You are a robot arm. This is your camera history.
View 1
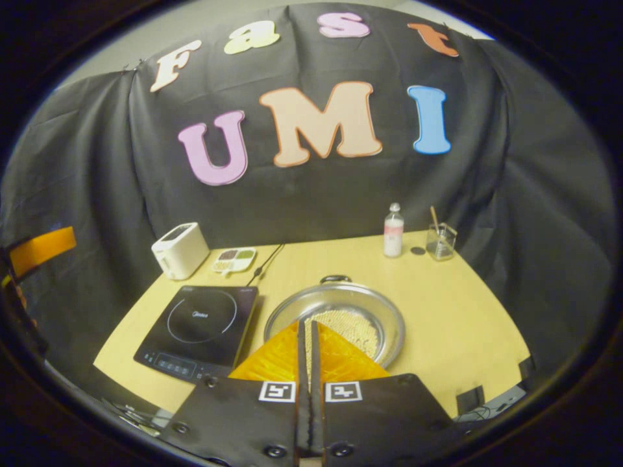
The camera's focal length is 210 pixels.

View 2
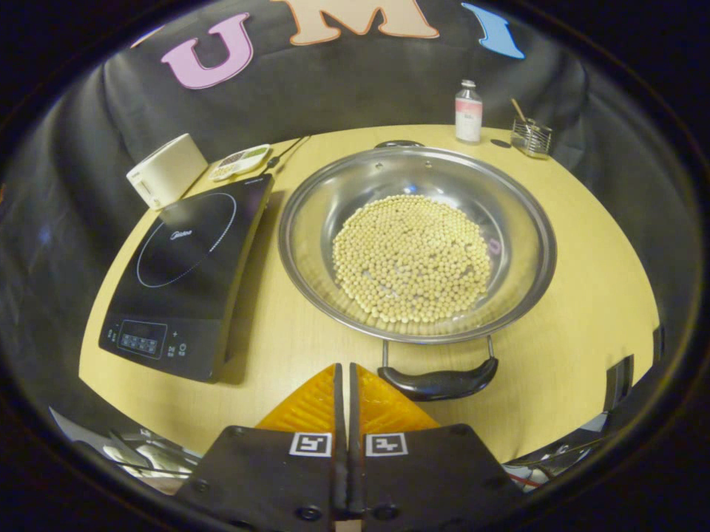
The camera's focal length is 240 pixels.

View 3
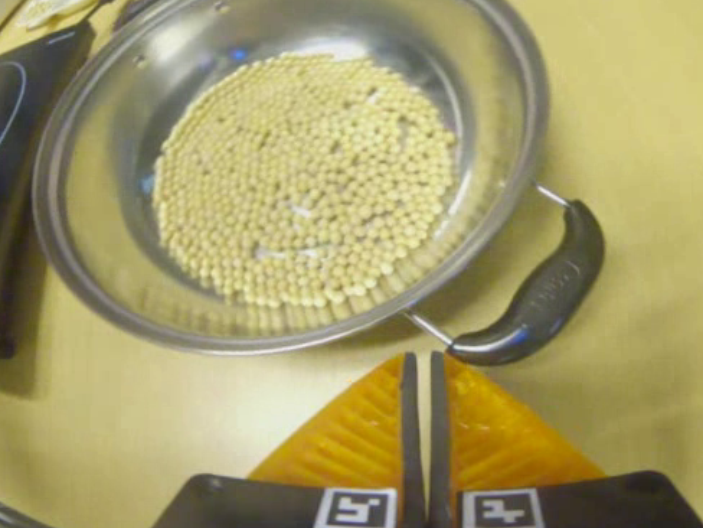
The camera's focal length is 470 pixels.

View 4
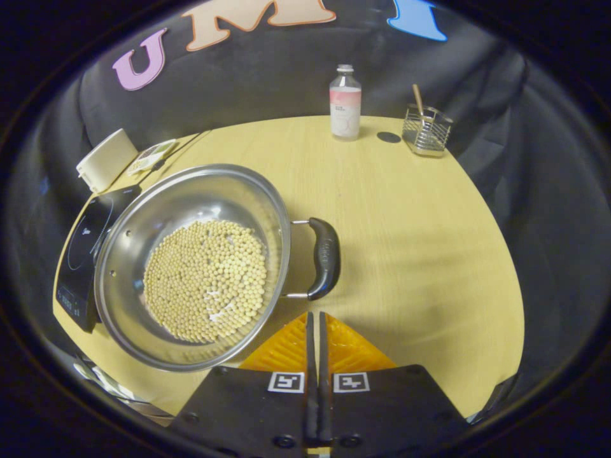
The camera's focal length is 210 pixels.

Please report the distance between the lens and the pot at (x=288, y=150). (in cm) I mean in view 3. Roughly 27.1 cm
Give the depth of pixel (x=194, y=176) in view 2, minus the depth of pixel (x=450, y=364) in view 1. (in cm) 25.8 cm
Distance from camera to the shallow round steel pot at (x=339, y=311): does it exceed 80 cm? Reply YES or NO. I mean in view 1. NO
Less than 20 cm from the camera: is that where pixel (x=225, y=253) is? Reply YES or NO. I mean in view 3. NO
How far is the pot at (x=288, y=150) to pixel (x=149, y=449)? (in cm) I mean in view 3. Roughly 21.7 cm
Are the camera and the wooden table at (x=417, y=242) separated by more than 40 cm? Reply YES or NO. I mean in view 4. NO
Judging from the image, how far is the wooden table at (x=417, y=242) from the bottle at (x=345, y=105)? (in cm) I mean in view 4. Roughly 30.7 cm
